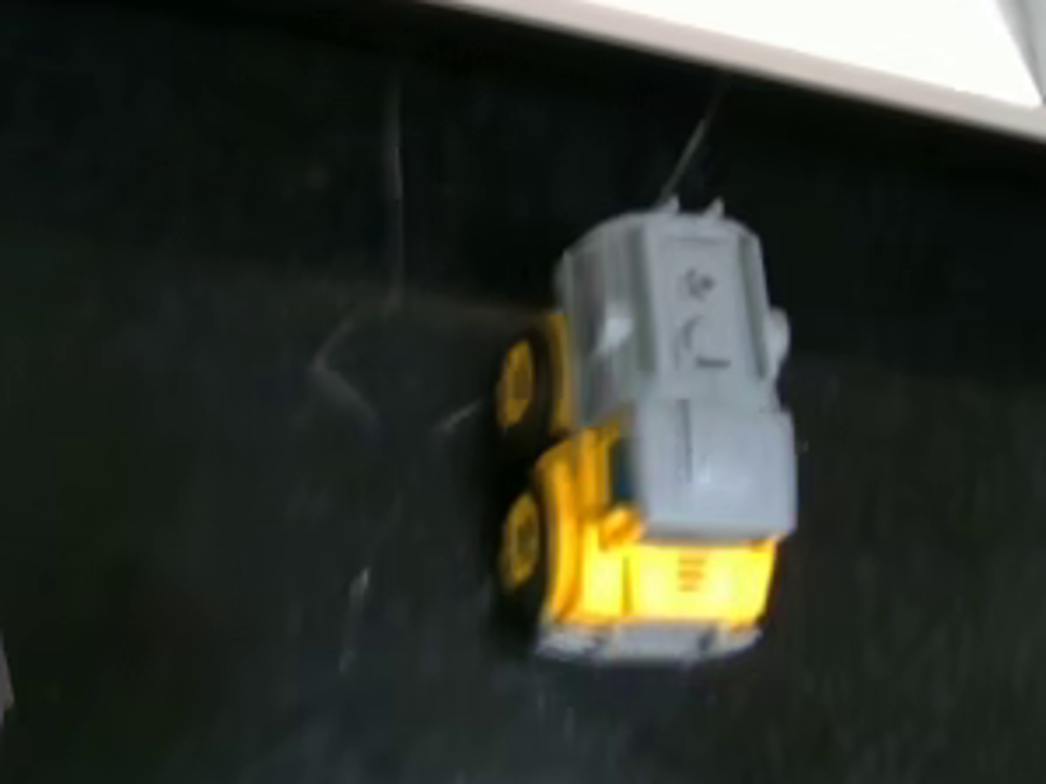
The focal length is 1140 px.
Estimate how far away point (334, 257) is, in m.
0.330
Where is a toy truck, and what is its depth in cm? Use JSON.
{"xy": [641, 418], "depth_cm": 25.8}
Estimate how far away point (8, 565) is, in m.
0.270
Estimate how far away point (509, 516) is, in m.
0.310
